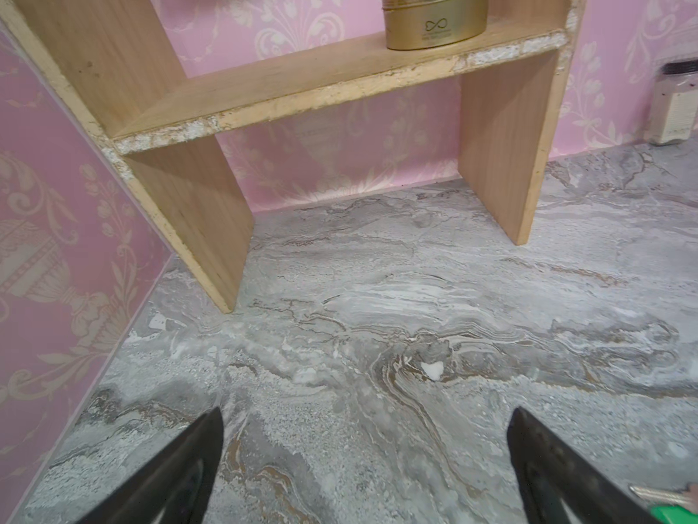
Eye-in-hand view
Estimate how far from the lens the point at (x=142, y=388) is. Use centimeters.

34.1 centimetres

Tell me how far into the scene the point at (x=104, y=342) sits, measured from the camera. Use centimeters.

44.5 centimetres

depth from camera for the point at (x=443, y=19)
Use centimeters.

23.9 centimetres

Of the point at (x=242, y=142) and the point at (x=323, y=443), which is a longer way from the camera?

the point at (x=242, y=142)

